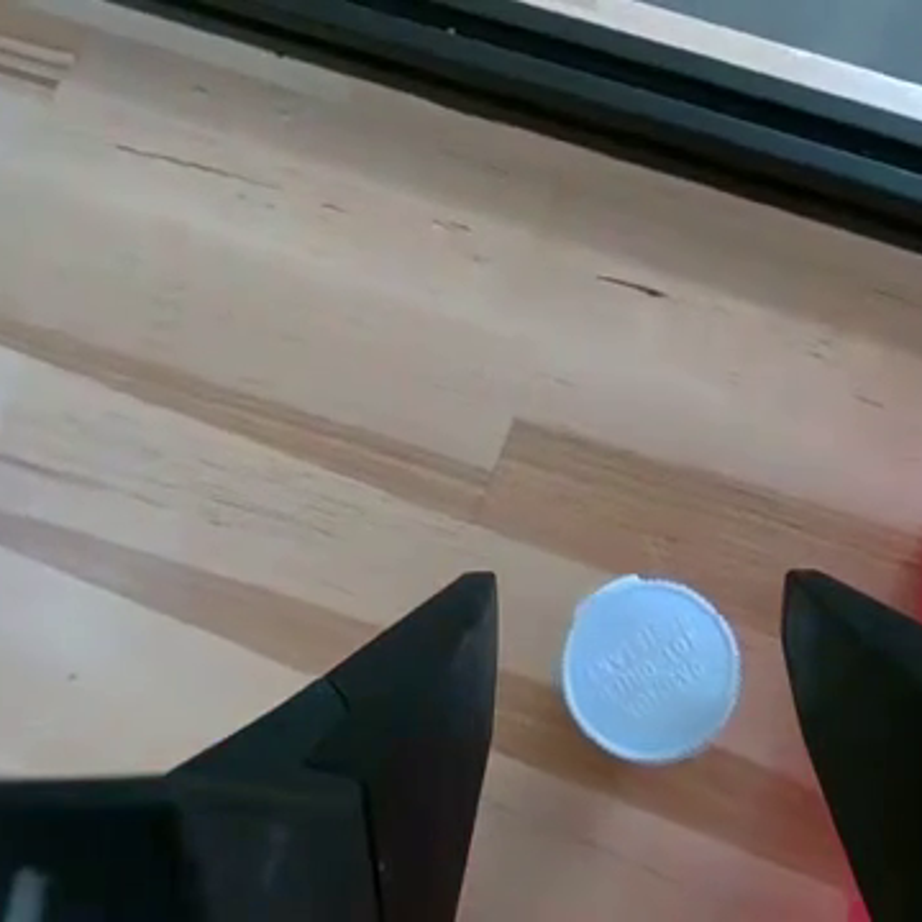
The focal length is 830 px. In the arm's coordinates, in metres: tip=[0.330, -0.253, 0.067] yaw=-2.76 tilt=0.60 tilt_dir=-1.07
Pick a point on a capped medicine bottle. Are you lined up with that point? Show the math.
Capped medicine bottle: pixel (646, 669)
Going straight down, the gripper lands at: (651, 607)
Offset right in the image ≈ -0.001 m
Offset up in the image ≈ -0.009 m
Image right, in the arm's axes = (cos(yaw), sin(yaw)) = (cos(-2.76), sin(-2.76)) = (-0.928, -0.372)
Image up, in the arm's axes = (-sin(yaw), cos(yaw)) = (0.372, -0.928)
Move = offset right * image right + offset up * image up = -0.001 * (-0.928, -0.372) + (-0.009) * (0.372, -0.928) = (-0.002, 0.009) m
Target = tip + move = (0.330, -0.253) + (-0.002, 0.009) = (0.328, -0.244) m
Length of the move = sqrt((-0.002)^2 + 0.009^2) = 0.009 m
Lined up (within 0.02 m)? 0.009 < 0.02, so yes
